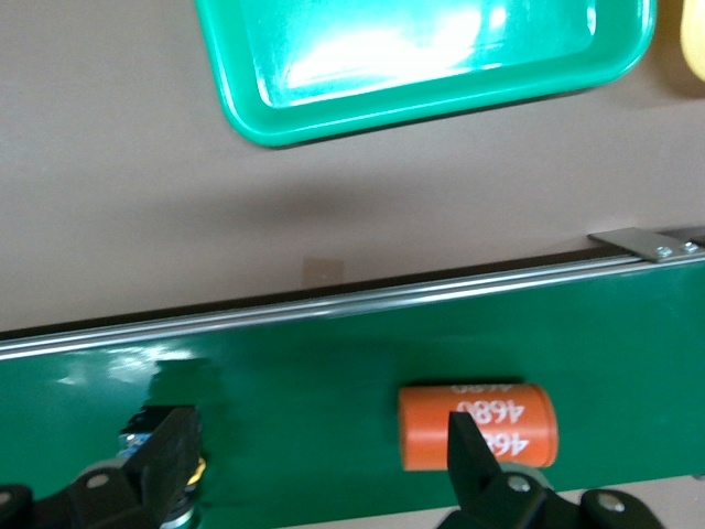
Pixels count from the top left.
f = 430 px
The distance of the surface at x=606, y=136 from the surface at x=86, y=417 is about 14.8 in.
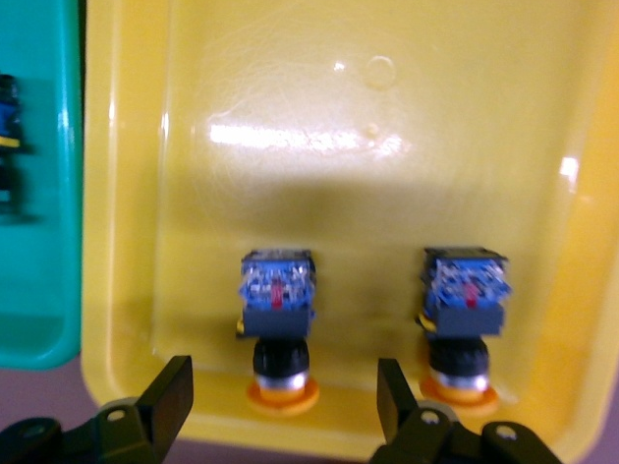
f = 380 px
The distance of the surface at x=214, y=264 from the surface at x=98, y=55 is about 4.4 in.
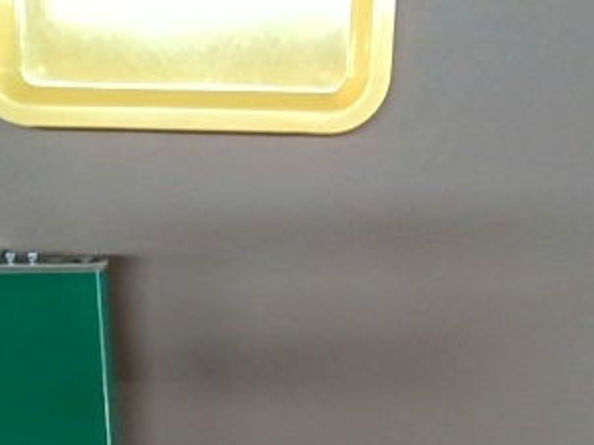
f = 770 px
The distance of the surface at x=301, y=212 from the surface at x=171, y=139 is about 4.0 in.
